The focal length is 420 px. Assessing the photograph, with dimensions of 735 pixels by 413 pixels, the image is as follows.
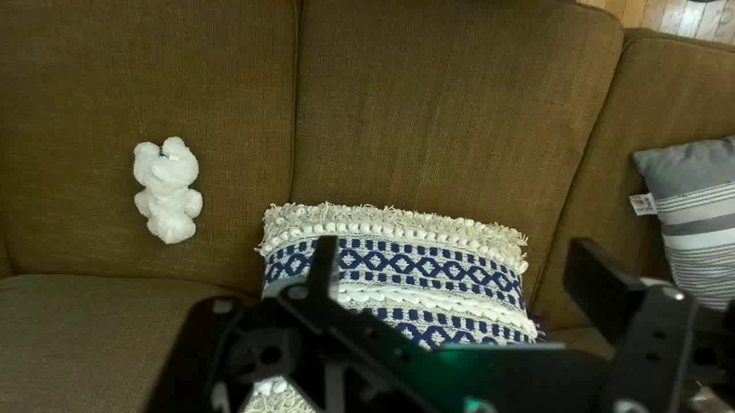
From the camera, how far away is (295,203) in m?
0.814

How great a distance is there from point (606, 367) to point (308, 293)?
0.232 ft

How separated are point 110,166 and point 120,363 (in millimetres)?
351

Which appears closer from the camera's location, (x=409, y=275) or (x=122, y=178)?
(x=409, y=275)

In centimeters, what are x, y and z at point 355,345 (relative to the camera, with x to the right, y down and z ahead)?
(-0.3, 2.8, 8.6)

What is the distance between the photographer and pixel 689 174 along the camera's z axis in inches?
28.47

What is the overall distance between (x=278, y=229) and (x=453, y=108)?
1.225 ft

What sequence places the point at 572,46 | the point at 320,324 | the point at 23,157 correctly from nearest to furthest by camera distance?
the point at 320,324
the point at 572,46
the point at 23,157

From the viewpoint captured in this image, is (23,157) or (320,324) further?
(23,157)

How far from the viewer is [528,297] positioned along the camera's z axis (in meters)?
0.864

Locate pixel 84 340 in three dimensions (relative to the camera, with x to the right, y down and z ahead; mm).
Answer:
(-464, 216, 685)

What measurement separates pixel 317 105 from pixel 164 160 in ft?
0.905

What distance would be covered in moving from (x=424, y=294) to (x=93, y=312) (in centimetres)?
58.1

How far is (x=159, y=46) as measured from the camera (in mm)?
705

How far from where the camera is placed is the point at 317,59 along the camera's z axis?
0.723 metres

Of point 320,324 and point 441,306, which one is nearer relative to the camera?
point 320,324

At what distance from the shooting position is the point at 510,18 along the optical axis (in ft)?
2.255

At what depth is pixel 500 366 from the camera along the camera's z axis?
89mm

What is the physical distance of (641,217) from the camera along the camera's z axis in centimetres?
80.7

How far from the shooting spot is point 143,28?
696mm

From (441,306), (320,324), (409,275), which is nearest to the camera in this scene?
(320,324)

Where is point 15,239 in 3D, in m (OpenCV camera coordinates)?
(-0.696, 0.062, 0.826)

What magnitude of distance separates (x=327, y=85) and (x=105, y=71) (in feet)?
1.237
